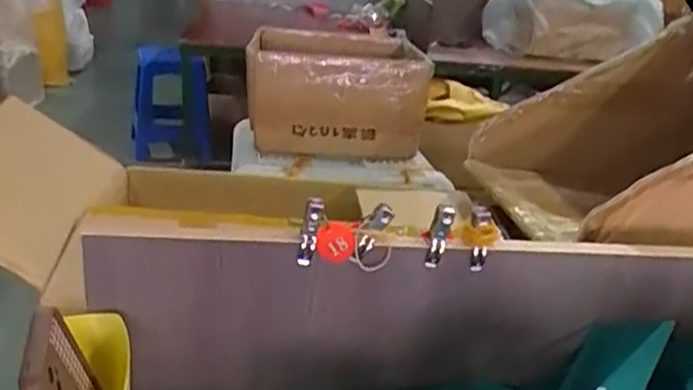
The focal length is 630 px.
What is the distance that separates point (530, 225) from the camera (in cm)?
81.5

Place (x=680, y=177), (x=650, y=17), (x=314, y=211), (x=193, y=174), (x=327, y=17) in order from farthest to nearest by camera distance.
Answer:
(x=327, y=17), (x=650, y=17), (x=193, y=174), (x=680, y=177), (x=314, y=211)

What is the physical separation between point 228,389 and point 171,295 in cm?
12.1

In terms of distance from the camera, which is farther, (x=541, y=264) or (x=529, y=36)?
(x=529, y=36)

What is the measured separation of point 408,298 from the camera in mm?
582

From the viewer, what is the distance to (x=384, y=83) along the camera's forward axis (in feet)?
3.74

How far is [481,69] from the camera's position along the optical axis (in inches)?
92.66

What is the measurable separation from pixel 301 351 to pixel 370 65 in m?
0.65

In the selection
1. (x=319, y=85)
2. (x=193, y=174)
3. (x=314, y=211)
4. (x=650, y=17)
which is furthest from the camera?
(x=650, y=17)

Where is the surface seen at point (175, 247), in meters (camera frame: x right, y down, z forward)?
(-0.145, 0.044, 0.535)

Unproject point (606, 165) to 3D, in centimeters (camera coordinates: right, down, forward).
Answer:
(42.5, -4.8, 103.1)

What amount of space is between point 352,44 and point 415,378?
89.5 centimetres

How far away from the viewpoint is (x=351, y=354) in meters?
0.61

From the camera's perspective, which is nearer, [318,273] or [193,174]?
[318,273]

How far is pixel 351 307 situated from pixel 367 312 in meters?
0.02

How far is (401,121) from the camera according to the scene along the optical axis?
120.4 cm

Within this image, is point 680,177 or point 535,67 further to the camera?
point 535,67

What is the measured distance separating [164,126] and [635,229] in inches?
91.59

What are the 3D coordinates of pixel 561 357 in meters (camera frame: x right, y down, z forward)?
(0.218, 0.164, 0.638)

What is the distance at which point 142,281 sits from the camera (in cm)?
54.9

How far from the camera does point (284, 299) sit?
1.919ft

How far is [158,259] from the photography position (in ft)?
1.77

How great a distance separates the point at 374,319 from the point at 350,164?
660 mm
